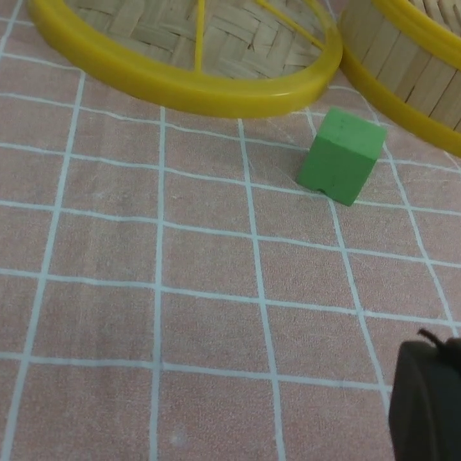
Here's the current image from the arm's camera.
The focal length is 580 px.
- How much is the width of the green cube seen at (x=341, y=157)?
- 3.4 cm
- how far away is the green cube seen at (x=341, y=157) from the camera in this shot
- 30.6 cm
